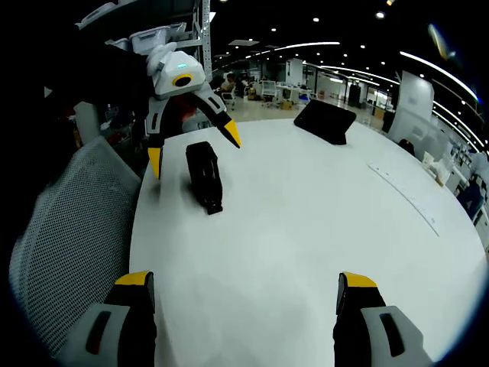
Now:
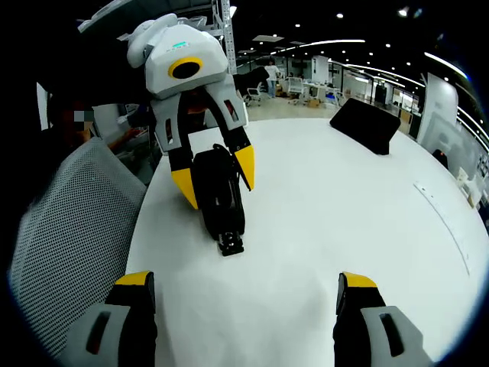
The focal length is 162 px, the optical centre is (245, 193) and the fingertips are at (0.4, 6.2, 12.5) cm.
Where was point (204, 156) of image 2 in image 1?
[194, 148]
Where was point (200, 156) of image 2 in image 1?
[190, 146]
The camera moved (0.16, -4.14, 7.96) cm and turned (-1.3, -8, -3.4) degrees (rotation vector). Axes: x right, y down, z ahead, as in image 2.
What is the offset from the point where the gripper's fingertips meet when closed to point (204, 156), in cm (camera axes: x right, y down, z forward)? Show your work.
Match in image 1: (194, 148)
Lens distortion: too large to triangulate
Depth by eye ≈ 17.1 cm
Right of the camera ≈ -4.6 cm
Down from the camera ≈ -4.1 cm
Offset = (right, down, depth) - fingertips = (-4.6, -4.1, 17.1) - (0.4, 6.2, 12.5) = (-5.0, -10.3, 4.6) cm
Is that point where the fingertips would close? no
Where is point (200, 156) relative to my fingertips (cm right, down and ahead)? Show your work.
Match in image 1: (190, 146)
Lens distortion: too large to triangulate
Depth by eye ≈ 17.2 cm
Right of the camera ≈ -5.0 cm
Down from the camera ≈ -4.2 cm
Offset = (right, down, depth) - fingertips = (-5.0, -4.2, 17.2) - (0.4, 6.2, 12.5) = (-5.4, -10.4, 4.7) cm
Is that point where the fingertips would close? no
